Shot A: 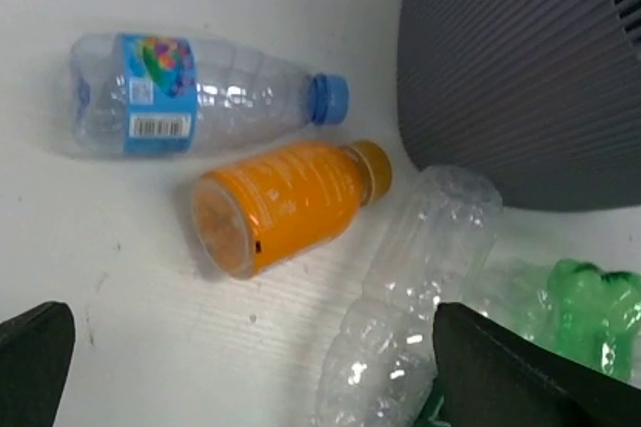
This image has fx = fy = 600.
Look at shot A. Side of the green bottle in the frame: right.
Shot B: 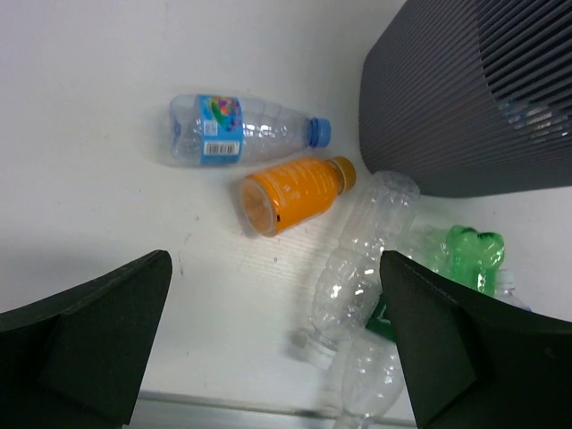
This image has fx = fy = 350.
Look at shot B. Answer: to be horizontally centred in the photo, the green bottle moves left.
